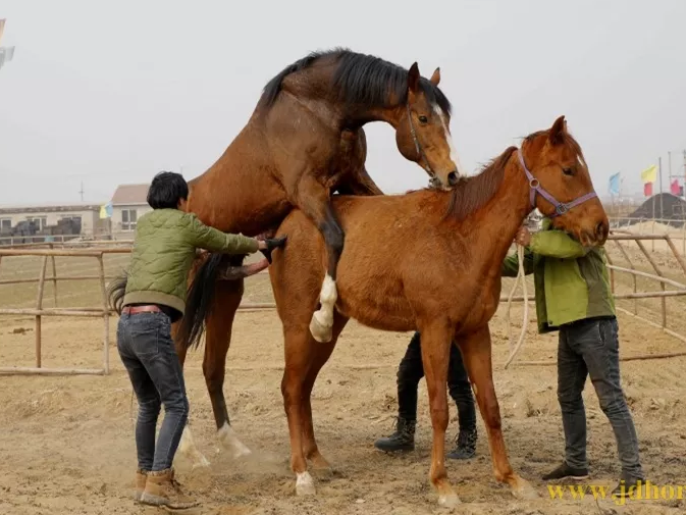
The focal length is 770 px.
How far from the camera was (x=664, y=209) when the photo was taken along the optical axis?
5088 cm

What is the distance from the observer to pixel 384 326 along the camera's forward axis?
5015 millimetres

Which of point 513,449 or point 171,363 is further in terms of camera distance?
point 513,449

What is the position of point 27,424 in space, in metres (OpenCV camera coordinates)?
(-2.89, 1.53, 7.11)

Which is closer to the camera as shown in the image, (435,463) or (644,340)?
(435,463)

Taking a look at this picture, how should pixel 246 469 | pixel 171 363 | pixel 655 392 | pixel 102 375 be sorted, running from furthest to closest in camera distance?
pixel 102 375
pixel 655 392
pixel 246 469
pixel 171 363

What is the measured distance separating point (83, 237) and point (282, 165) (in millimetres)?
43279

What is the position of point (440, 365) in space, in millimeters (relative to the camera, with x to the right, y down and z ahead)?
(581, 642, 4556)

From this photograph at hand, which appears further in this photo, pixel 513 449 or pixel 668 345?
pixel 668 345

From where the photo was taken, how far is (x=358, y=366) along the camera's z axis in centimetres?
871

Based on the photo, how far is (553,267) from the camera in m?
4.72

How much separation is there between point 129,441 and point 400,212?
124 inches

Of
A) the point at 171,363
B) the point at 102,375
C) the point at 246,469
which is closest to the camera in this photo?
the point at 171,363

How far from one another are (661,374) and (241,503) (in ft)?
17.3

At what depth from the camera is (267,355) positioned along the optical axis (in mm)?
10031

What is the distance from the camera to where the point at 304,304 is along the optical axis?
5265mm

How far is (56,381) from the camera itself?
865 centimetres

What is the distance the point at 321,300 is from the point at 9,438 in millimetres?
3328

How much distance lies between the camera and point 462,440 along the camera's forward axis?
5.66 metres

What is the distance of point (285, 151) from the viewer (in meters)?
5.21

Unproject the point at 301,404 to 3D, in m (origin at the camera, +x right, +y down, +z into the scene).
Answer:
(-0.30, 1.06, 5.56)

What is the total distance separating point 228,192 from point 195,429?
7.86ft

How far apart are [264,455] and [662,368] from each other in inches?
189
